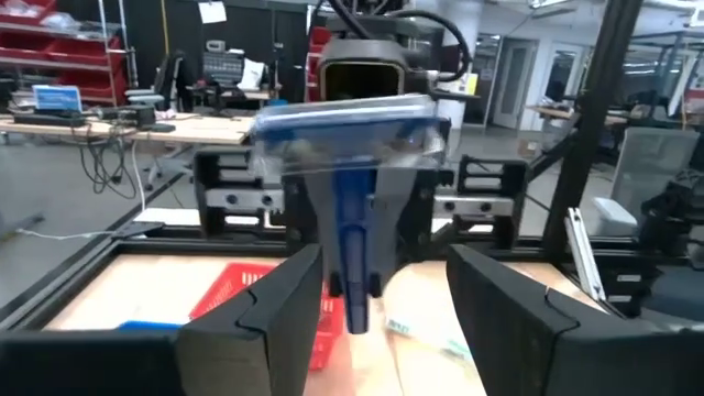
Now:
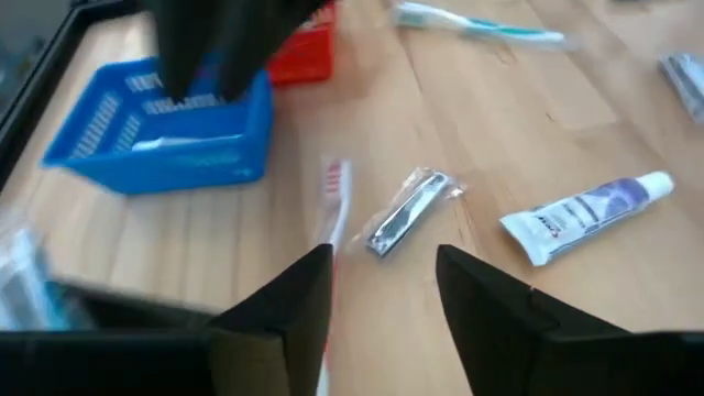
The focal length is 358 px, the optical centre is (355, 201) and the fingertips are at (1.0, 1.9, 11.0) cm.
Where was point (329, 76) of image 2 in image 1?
[325, 368]
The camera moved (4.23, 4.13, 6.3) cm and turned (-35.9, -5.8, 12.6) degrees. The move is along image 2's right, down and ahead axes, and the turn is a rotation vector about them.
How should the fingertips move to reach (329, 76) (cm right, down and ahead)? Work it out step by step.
Match in image 1: (325, 368)
Lens distortion: small
Corrected for the turn = (325, 368) rotated by (35.9, 5.8, -12.6) degrees = (373, 132)
Parallax in y = 132 - 76 = 56 px
Pixels from centre = 132 - 201 = -69 px
Depth = (focal length · move down - pixels from centre · move ahead) / parallax = (358 · 4.13 - (-69) · 6.3) / 56 = (1478.54 - (-434.7)) / 56 = 1913.24 / 56 = 34.2 cm
Right of the camera = (x - centre x) · depth / focal length = (329 - 355) · 34.2 / 358 = -2.5 cm
Down from the camera = (y - centre y) · depth / focal length = (76 - 201) · 34.2 / 358 = -11.9 cm
From the fingertips = (right, down, depth) - fingertips = (-2.5, -11.9, 34.2) - (1.0, 1.9, 11.0) = (-3.5, -13.8, 23.2) cm
If I closed now, would that point be between the fingertips? no
